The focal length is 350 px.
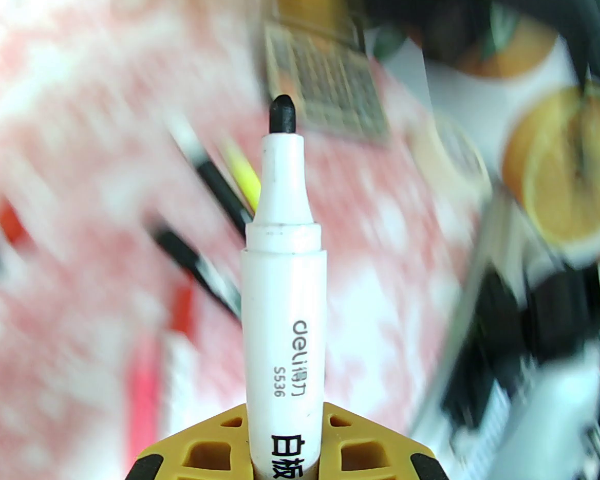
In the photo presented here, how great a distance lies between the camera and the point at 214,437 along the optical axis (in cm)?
6.9

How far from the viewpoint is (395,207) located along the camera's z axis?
33.4 cm

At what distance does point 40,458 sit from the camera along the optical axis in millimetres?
122

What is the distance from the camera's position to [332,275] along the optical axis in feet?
0.879

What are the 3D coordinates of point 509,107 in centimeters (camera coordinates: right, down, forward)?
(32.2, -20.2, 42.2)

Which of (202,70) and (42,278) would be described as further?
(202,70)

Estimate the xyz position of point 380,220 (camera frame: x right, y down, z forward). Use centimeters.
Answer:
(7.5, -1.8, 31.7)

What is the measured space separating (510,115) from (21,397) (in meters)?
0.638

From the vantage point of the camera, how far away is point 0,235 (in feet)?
0.524

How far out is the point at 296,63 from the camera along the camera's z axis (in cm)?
32.7

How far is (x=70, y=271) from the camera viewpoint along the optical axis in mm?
178

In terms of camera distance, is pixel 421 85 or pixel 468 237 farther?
pixel 421 85

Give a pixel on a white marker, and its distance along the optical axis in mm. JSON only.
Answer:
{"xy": [281, 288], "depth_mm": 53}

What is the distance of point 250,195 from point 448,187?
0.799 feet

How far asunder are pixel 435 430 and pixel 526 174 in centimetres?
43.7

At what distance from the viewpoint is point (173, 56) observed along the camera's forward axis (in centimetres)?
28.6

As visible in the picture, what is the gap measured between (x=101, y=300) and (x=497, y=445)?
1.315ft

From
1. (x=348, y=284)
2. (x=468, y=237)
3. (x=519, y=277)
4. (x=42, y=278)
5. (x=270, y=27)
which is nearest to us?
(x=42, y=278)
